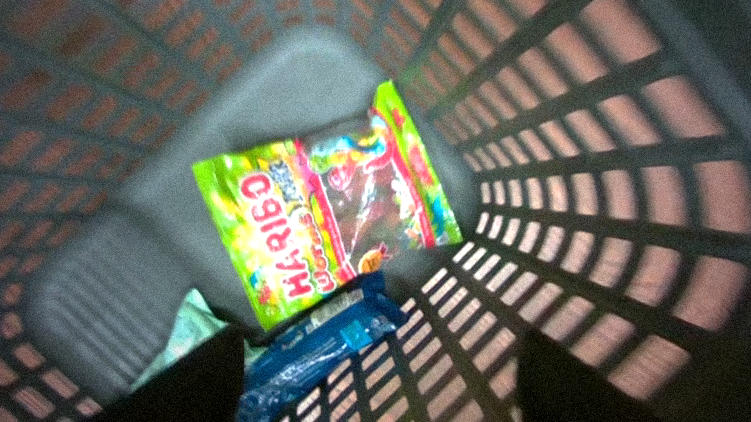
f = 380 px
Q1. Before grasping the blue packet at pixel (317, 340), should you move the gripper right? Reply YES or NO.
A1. NO

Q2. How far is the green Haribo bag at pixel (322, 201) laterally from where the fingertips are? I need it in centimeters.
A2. Left by 4.3 cm

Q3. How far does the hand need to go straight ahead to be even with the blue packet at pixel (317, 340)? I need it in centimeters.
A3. Around 15.3 cm

